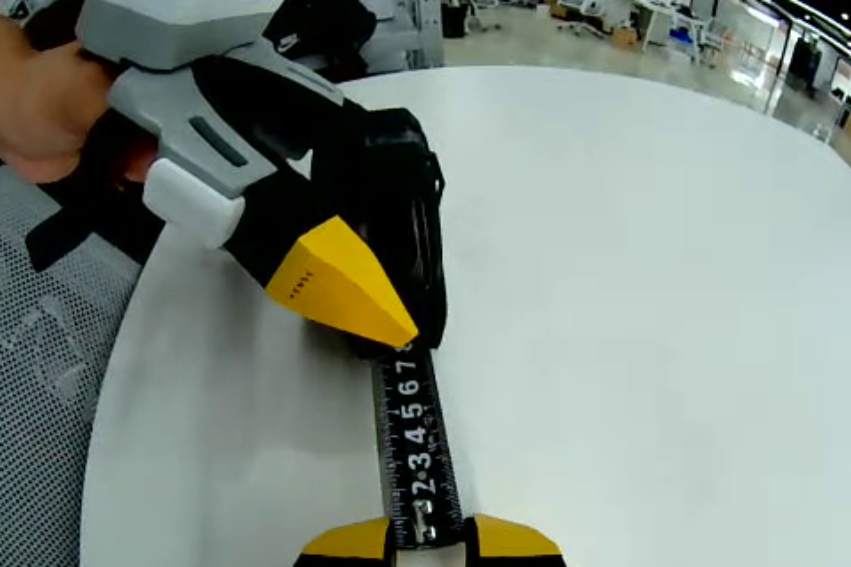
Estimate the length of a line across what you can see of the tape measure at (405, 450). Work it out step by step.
Actual size ≈ 2.2 cm
Endpoints: (381, 455), (447, 442)
Apparent size = sqrt((447 - 381)^2 + (455 - 442)^2) = 67 px
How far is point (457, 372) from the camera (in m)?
0.155
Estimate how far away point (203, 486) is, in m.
0.134
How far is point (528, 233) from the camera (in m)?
0.193
